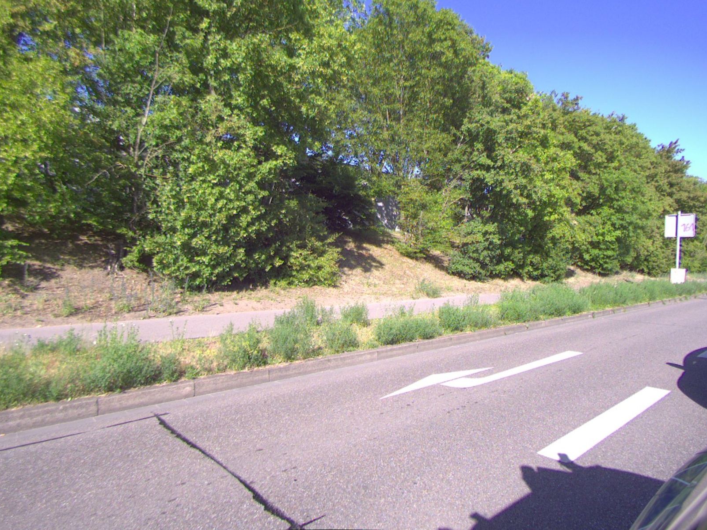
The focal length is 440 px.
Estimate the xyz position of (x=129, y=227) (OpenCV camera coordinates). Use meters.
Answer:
(-5.46, -0.89, 10.43)

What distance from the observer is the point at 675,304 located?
17407mm

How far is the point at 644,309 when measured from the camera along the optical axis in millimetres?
15353

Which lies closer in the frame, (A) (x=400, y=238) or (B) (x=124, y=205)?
(B) (x=124, y=205)

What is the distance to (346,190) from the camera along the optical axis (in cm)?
1628

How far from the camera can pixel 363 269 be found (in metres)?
15.5

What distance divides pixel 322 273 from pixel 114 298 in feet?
19.6

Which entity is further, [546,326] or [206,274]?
[546,326]

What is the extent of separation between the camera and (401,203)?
2000 cm

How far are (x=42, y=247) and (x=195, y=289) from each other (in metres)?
3.61

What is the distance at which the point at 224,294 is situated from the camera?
1059 cm

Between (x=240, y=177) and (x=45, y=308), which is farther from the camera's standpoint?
(x=240, y=177)

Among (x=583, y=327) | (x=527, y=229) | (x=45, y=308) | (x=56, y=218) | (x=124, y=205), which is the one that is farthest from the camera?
(x=527, y=229)

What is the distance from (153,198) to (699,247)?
5416 centimetres

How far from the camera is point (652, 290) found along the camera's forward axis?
56.9 ft

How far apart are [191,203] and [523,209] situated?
15.0 metres

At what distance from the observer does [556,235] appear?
21584 mm

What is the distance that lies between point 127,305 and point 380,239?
12668mm

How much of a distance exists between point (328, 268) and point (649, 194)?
25.6 m

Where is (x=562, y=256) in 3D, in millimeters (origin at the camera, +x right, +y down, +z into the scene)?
(10200, -381, 21988)

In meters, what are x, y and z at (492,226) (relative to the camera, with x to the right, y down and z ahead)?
(5.51, -1.49, 17.82)

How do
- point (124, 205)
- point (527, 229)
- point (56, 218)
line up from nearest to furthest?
point (56, 218) < point (124, 205) < point (527, 229)

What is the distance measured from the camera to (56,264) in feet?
31.1
